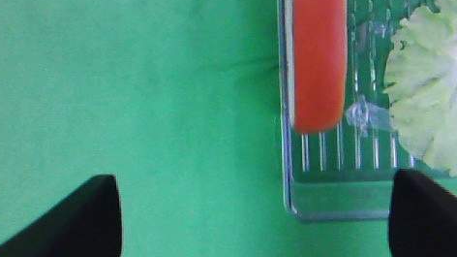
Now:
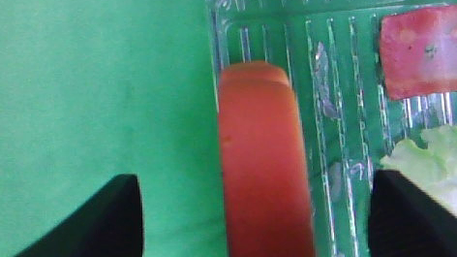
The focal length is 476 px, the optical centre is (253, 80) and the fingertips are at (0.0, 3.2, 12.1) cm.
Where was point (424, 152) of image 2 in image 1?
[436, 16]
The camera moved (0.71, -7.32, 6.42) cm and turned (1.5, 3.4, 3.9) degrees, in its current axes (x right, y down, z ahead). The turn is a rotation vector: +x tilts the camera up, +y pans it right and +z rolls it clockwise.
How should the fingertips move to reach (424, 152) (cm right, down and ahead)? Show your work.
Same point in image 1: (436, 16)
Lens distortion: small
With the camera's turn undone = (436, 16) rotated by (-1.5, -3.4, -3.9) degrees = (400, 19)
Disparity in y = 19 − 152 = -133 px
Pixels from centre = 19 − 80 = -61 px
Depth = (focal length × move down − pixels from centre × move ahead) / disparity = (476 × (-7.32) − (-61) × 6.42) / (-133) = (-3484.32 − (-391.62)) / (-133) = -3092.7 / (-133) = 23.3 cm
Right of the camera = (x − centre x) × depth / focal length = (424 − 253) × 23.3 / 476 = 8.4 cm
Down from the camera = (y − centre y) × depth / focal length = (152 − 80) × 23.3 / 476 = 3.5 cm
From the fingertips = (right, down, depth) − fingertips = (8.4, 3.5, 23.3) − (0.0, 3.2, 12.1) = (8.4, 0.3, 11.2) cm
If I closed now, would that point be between the fingertips? no
